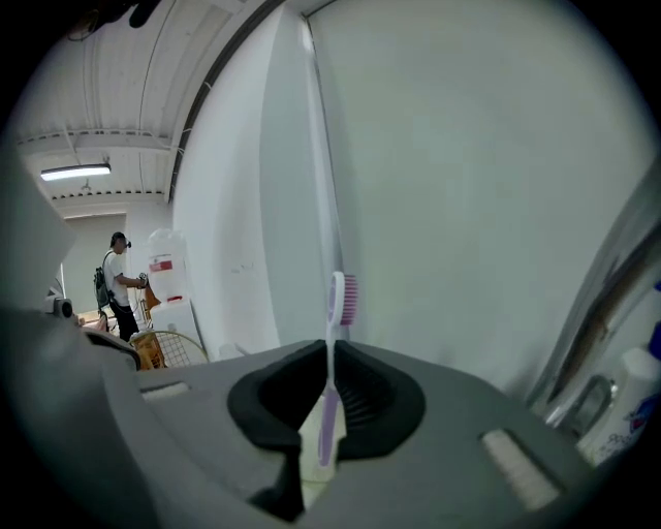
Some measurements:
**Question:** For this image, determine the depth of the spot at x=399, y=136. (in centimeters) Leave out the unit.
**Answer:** 22.9

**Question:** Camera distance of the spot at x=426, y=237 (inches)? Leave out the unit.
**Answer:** 9.0

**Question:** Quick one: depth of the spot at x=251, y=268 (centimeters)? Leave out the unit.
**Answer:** 23.9

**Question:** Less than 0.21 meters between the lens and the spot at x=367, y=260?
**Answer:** no

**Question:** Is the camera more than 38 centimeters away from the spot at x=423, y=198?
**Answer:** no

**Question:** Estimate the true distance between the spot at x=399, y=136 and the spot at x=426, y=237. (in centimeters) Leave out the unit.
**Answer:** 19.4

